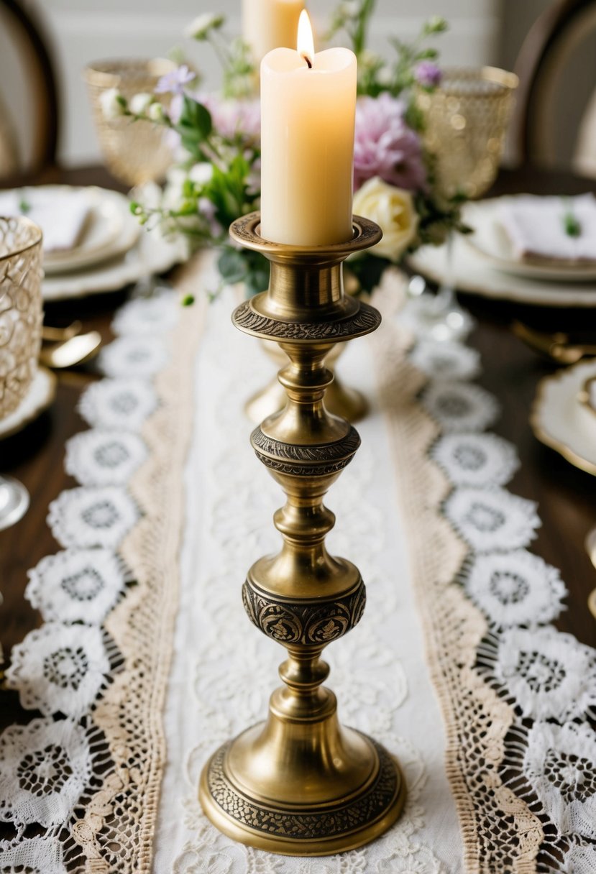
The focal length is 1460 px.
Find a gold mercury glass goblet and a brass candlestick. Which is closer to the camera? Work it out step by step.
Gold mercury glass goblet: at (465, 161), depth ≈ 98.7 cm
Brass candlestick: at (304, 583), depth ≈ 60.2 cm
Compare the depths: 60.2 < 98.7
Answer: brass candlestick
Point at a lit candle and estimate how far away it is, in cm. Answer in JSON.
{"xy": [308, 144], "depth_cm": 55.2}
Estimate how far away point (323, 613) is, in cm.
60.0
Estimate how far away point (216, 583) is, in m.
0.74
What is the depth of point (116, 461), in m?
0.83
